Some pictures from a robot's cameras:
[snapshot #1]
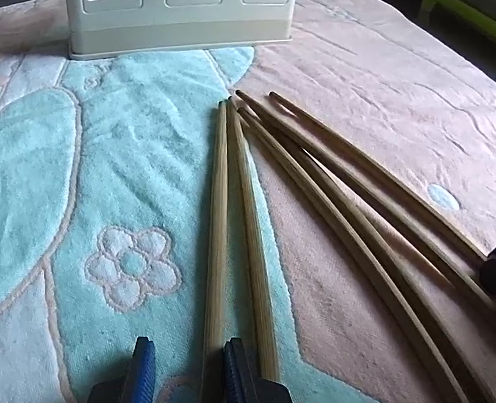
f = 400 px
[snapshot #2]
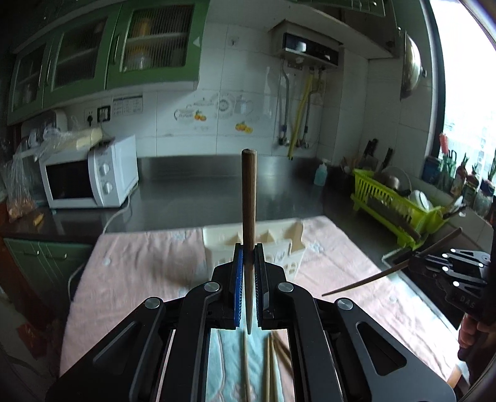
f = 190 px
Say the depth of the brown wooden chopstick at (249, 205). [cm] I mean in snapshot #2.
10.4 cm

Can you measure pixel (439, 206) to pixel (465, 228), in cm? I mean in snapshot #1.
1.8 cm

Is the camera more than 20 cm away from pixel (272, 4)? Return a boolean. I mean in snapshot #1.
true

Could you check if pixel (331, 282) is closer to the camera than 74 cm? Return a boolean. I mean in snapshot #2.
true

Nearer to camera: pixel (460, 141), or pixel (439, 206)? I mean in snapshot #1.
pixel (439, 206)

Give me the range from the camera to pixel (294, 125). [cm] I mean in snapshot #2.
107.9 cm

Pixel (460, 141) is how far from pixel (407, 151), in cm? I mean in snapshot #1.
6.6 cm

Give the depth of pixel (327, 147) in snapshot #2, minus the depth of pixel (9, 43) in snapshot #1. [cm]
80.2 cm

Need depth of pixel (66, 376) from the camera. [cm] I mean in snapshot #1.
11.2 cm

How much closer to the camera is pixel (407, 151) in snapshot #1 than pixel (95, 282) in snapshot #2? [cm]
8.1 cm

